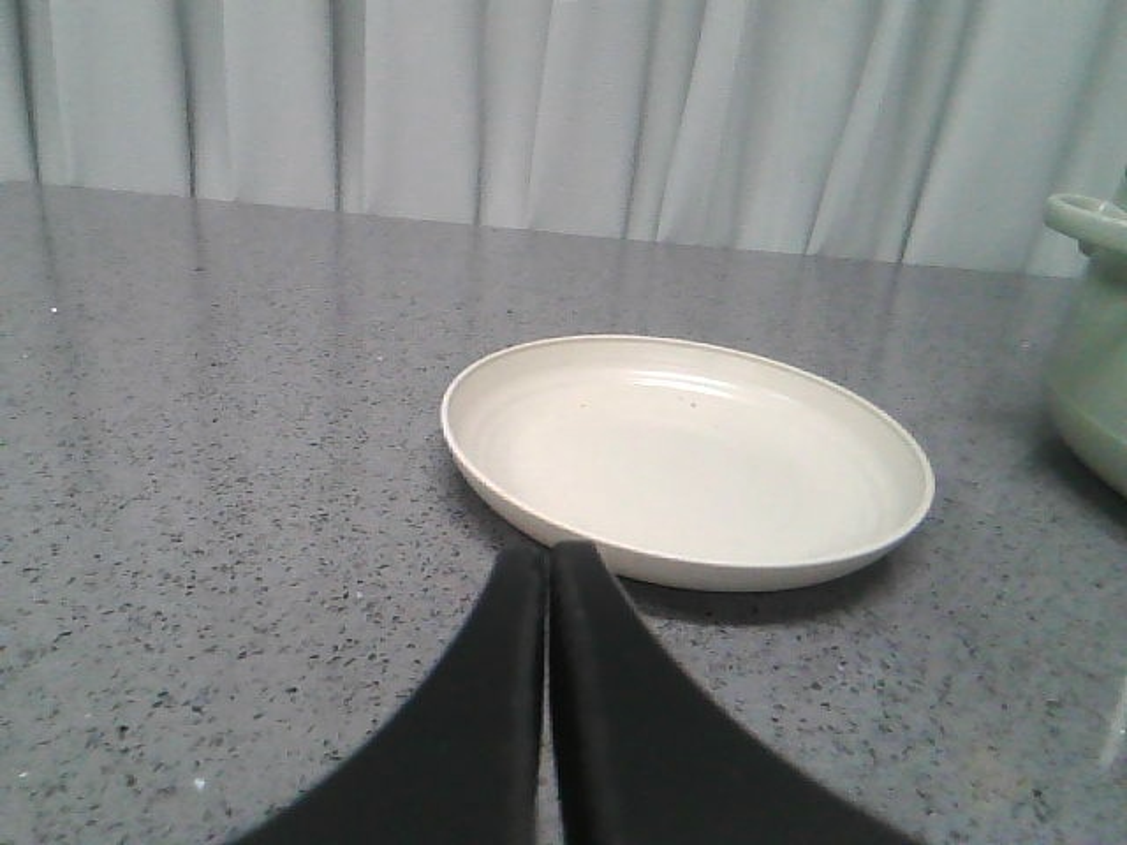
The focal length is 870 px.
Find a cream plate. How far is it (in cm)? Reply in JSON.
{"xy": [714, 467], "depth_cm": 37.6}
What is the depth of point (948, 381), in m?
0.513
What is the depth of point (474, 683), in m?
0.081
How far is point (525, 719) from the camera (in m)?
0.075
